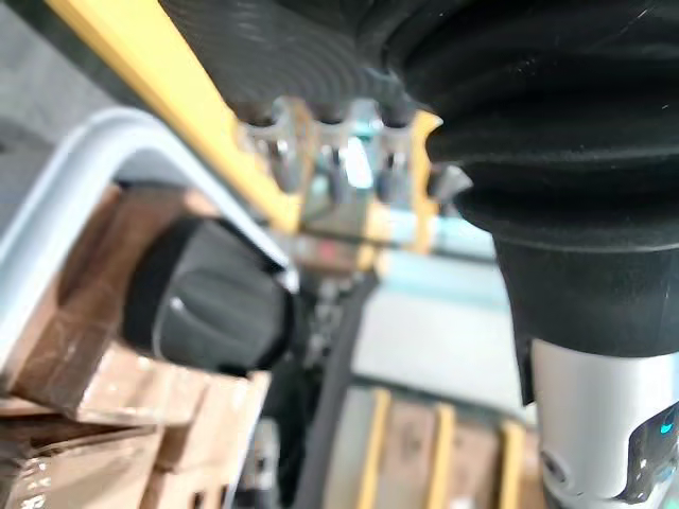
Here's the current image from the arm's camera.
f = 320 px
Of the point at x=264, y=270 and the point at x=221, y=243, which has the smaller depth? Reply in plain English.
The point at x=221, y=243 is closer.
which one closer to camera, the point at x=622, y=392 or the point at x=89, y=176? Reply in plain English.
It looks like the point at x=622, y=392 is nearer.
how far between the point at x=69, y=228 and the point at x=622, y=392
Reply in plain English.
28.2 centimetres
